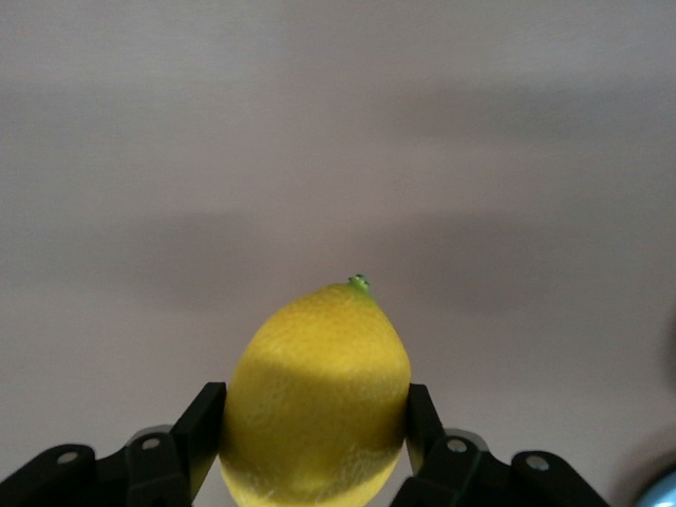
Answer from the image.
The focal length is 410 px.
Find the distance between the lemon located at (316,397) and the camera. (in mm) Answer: Depth: 123 mm.
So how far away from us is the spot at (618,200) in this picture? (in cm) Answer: It's roughly 29.4 cm from the lens.
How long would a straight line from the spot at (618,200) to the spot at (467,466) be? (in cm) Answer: That's roughly 27.1 cm.
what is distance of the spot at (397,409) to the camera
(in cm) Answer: Looks like 13.7 cm.
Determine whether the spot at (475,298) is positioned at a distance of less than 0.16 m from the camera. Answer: no
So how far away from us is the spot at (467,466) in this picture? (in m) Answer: About 0.104 m.
